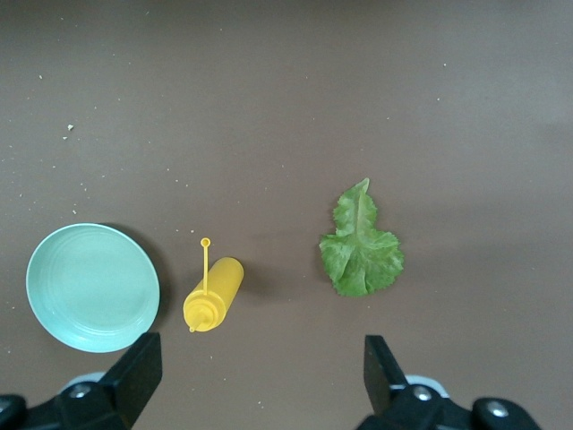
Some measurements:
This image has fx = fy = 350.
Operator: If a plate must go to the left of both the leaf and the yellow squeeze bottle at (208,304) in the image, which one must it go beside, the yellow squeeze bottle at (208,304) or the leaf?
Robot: the yellow squeeze bottle
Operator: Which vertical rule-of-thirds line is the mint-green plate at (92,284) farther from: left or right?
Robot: right
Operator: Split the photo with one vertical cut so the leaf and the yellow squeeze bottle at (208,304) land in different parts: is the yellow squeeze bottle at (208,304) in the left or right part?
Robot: left
